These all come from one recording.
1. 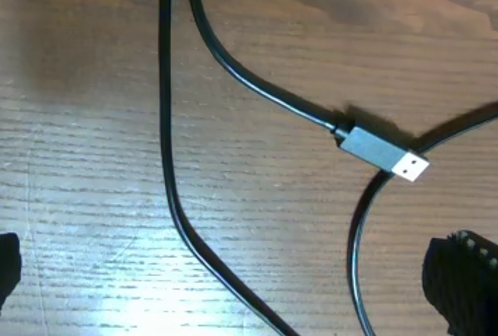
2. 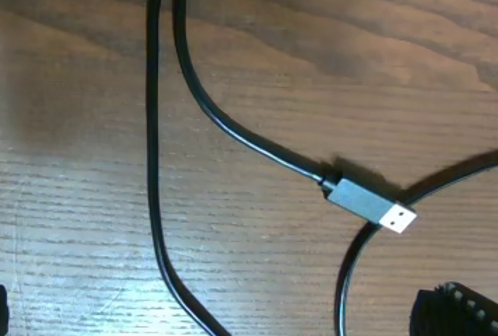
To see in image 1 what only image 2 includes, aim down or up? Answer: Up
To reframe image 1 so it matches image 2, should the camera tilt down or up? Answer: Up
